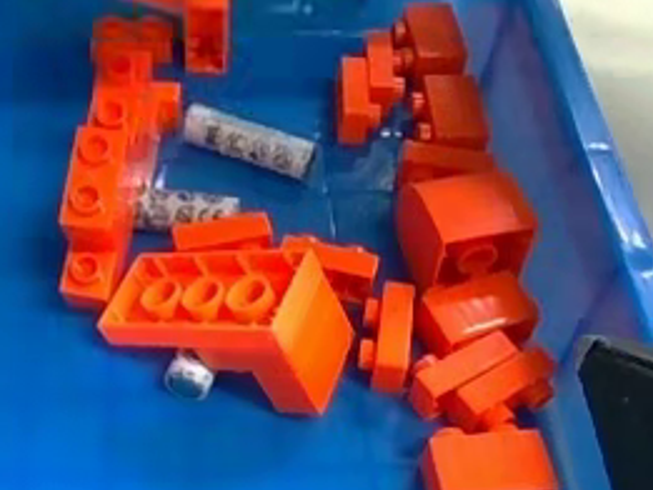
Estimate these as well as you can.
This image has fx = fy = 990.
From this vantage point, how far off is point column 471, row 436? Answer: 0.259 meters
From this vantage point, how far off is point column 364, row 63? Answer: 0.349 meters
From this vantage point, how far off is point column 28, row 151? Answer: 0.335 meters
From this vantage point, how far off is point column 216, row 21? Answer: 0.354 meters
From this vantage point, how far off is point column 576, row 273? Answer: 0.262 meters
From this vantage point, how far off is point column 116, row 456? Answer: 0.267 meters
